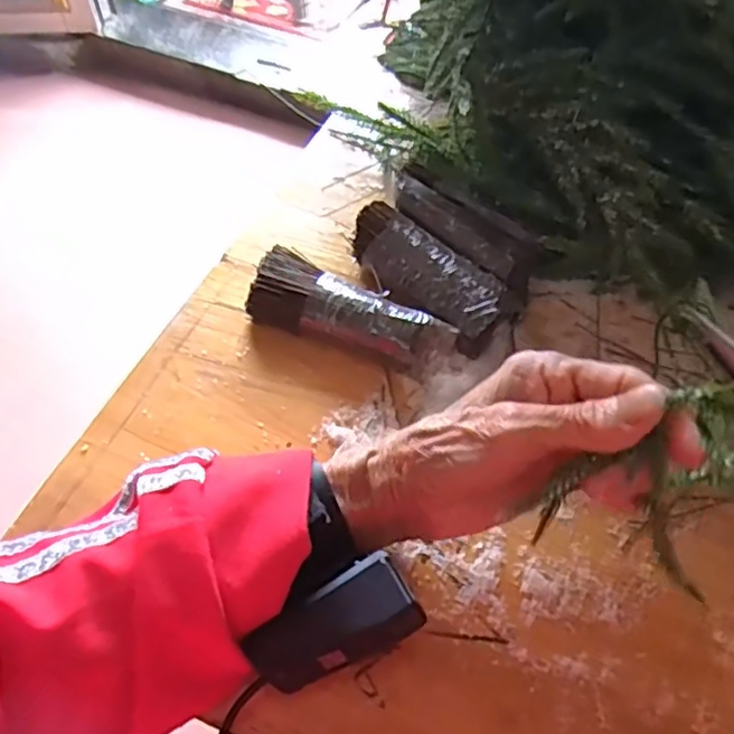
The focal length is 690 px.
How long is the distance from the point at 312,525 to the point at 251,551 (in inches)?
1.07

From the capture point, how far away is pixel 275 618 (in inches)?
11.12

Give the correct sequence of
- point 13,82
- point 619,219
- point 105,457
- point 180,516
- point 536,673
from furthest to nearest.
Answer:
point 13,82 → point 619,219 → point 105,457 → point 536,673 → point 180,516

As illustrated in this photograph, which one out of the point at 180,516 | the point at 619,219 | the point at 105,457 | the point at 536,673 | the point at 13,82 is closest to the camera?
the point at 180,516

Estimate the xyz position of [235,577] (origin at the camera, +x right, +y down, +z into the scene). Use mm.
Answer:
(-52, 83, 270)

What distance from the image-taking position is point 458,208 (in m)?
0.437

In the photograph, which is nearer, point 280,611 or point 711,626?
point 280,611

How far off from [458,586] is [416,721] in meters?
0.061

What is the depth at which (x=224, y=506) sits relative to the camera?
0.916ft

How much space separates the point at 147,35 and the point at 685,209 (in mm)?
1910

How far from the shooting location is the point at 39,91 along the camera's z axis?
6.261 ft

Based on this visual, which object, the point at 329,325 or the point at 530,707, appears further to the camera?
the point at 329,325

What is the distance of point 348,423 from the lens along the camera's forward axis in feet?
1.234

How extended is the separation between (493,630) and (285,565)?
0.354ft

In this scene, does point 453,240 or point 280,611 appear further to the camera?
point 453,240

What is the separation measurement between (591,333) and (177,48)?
1802 mm

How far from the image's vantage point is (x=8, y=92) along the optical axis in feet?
6.256

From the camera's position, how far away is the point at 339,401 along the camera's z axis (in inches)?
15.10

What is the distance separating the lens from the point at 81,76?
1.954 metres

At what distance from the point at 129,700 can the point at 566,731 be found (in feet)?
0.594

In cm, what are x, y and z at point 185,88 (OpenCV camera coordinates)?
(-49.7, -76.0, 188.2)

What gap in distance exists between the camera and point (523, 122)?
444mm

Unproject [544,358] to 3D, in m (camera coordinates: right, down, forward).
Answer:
(0.076, -0.004, 0.295)
